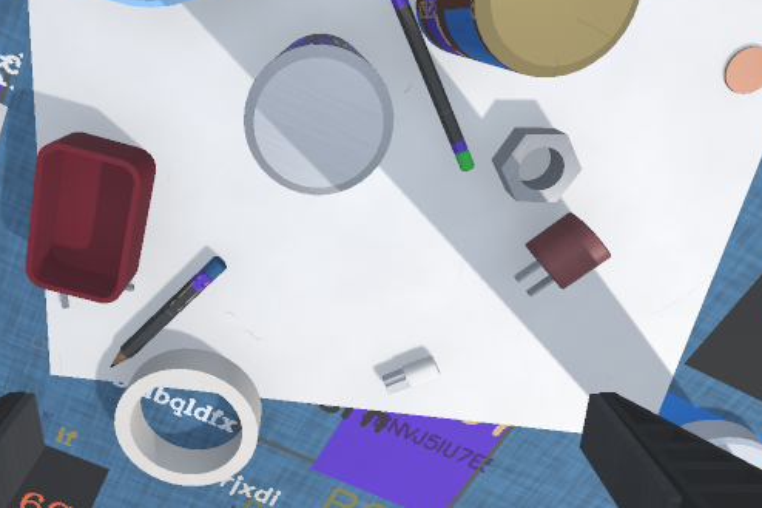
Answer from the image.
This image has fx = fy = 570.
Point the gripper at the surface at (387, 420): going by the camera picture, up or down? -> Down
In the image from the wrist camera, what shift lines the gripper up on the can at (529, 6) (millimeters)? -> Right: 70 mm; up: 74 mm
Along the gripper's pointing direction, would the can at (318, 116) lie beyond a 90 mm advance? (yes/no) -> Yes
In the wrist-mounted camera's frame, is an up or a down shift needed to point at the pencil at (429, 73)? -> Up
